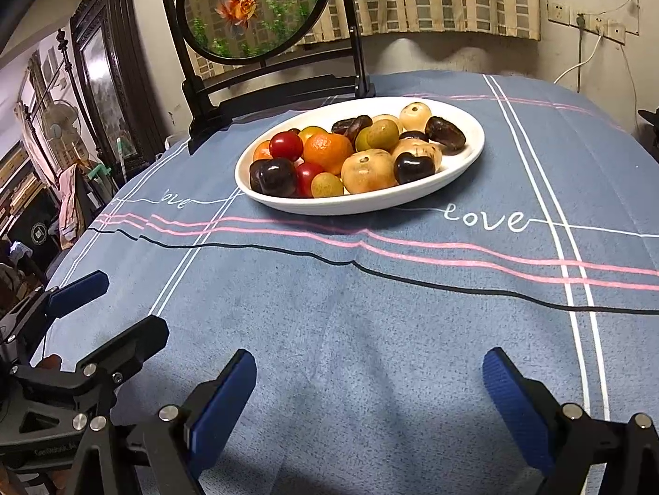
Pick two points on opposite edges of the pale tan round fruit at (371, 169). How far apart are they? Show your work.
Actual size ≈ 4.1 cm
Edge pixels: (341, 176), (394, 165)
Size in pixels = √((394 − 341)² + (176 − 165)²) = 54 px
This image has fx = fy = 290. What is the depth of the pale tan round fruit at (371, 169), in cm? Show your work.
Depth = focal length × actual size ÷ size in pixels = 290 × 4.1 ÷ 54 = 22.0 cm
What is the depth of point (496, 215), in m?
0.203
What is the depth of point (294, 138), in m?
0.241
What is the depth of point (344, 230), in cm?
21.8
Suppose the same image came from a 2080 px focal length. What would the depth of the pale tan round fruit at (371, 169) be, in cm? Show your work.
Depth = focal length × actual size ÷ size in pixels = 2080 × 4.1 ÷ 54 = 157.9 cm
